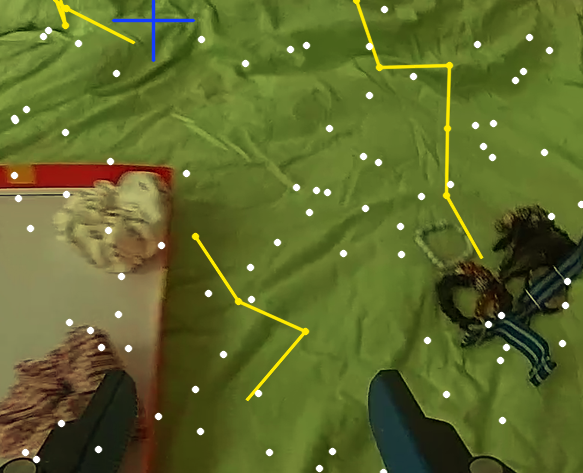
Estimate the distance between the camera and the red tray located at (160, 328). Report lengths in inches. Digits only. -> 10.3
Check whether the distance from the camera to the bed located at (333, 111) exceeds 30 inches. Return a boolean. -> false
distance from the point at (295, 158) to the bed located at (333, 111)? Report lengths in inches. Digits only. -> 4.3
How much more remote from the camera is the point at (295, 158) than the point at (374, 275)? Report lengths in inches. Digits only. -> 4.4
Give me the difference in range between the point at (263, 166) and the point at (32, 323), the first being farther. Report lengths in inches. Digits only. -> 6.7
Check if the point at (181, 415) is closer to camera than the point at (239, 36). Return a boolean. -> true
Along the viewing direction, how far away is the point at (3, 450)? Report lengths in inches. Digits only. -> 6.8
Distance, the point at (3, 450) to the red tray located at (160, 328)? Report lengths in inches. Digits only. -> 4.6
